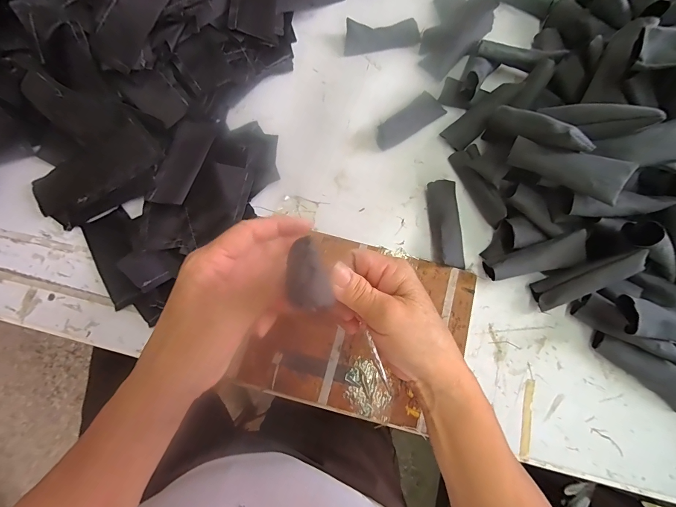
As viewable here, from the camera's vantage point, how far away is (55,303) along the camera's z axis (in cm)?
38.4

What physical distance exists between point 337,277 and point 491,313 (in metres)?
0.24

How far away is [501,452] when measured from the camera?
0.22 m

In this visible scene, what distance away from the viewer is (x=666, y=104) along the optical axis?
1.066 ft

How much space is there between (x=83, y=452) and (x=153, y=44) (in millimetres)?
392

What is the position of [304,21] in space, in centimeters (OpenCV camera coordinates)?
(-4.8, -34.2, 48.6)

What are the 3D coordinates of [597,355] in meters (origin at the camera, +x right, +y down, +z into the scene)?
(0.292, 0.115, 0.368)

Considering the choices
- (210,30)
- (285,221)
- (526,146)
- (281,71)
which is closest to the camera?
(285,221)

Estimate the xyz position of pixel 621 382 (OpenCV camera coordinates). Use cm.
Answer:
(31.3, 14.2, 36.0)

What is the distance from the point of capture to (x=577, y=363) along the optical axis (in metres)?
0.37

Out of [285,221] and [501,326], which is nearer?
[285,221]

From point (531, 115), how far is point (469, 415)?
0.30 m

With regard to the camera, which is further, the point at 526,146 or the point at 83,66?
the point at 83,66

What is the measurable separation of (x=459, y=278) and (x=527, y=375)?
127 mm

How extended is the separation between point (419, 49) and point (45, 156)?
514mm

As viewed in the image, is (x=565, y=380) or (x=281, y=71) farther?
(x=281, y=71)

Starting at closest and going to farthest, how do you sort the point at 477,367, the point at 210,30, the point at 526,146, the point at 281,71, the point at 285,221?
1. the point at 285,221
2. the point at 526,146
3. the point at 477,367
4. the point at 210,30
5. the point at 281,71

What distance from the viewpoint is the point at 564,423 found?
1.144ft

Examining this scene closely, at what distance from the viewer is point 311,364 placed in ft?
1.16

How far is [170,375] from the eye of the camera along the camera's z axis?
183 millimetres

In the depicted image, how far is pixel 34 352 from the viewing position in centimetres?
113.1

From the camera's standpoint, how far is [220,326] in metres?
0.18

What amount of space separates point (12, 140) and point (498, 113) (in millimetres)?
584
